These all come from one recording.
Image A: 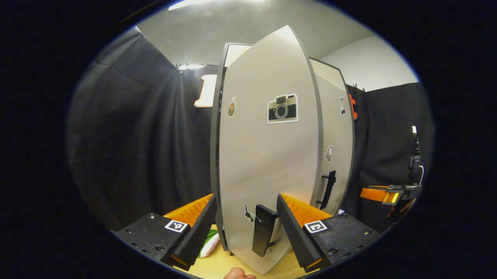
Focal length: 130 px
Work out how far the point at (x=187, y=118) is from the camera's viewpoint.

Its depth is about 24 inches.

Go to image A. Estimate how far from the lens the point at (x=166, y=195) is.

Roughly 20 inches.

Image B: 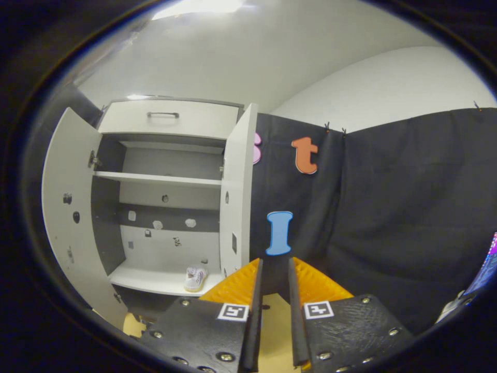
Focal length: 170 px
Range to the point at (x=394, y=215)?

Estimated at 24 inches.

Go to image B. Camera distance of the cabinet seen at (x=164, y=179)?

19 inches, roughly.

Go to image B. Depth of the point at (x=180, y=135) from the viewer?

About 19 inches from the camera.

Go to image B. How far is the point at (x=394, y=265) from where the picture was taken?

Around 19 inches.

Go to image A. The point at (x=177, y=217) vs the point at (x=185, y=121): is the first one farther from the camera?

no

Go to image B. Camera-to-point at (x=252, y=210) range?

It's roughly 34 inches from the lens.

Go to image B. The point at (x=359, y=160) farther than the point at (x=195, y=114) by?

Something like 17 inches.

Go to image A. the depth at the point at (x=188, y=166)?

Its depth is about 24 inches.

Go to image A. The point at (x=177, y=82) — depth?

23 inches.

